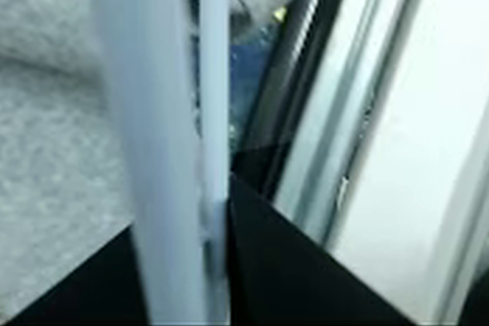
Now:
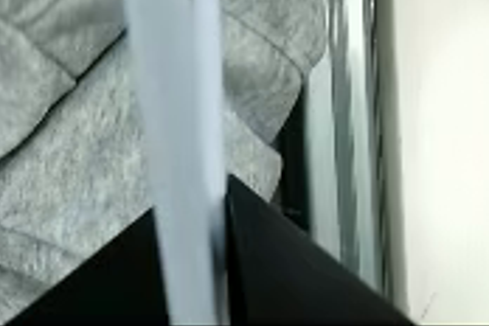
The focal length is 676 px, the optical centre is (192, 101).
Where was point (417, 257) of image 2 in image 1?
[415, 73]
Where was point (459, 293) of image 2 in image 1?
[437, 117]
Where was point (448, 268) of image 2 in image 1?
[435, 94]
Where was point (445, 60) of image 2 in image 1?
out of view
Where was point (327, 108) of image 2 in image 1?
out of view
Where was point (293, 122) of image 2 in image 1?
out of view
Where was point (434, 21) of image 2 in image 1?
out of view
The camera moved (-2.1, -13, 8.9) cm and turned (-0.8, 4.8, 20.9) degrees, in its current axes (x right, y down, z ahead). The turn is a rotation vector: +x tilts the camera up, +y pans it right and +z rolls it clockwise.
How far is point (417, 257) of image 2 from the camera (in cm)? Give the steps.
Match in image 1: (415, 73)
Lens distortion: small
Without the rotation = (415, 73) rotated by (0.8, -4.8, -20.9) degrees = (330, -2)
Shift in y = -2 - 257 = -259 px
Pixels from centre = -2 - 101 = -103 px
Depth = (focal length · move down - pixels from centre · move ahead) / shift = (676 · (-13) - (-103) · 8.9) / (-259) = (-8788 - (-916.7)) / (-259) = -7871.3 / (-259) = 30.4 cm
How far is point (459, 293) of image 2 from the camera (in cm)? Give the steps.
Match in image 1: (437, 117)
Lens distortion: small
Without the rotation = (437, 117) rotated by (0.8, -4.8, -20.9) degrees = (364, 31)
Shift in y = 31 - 293 = -262 px
Pixels from centre = 31 - 101 = -70 px
Depth = (focal length · move down - pixels from centre · move ahead) / shift = (676 · (-13) - (-70) · 8.9) / (-262) = (-8788 - (-623)) / (-262) = -8165 / (-262) = 31.2 cm
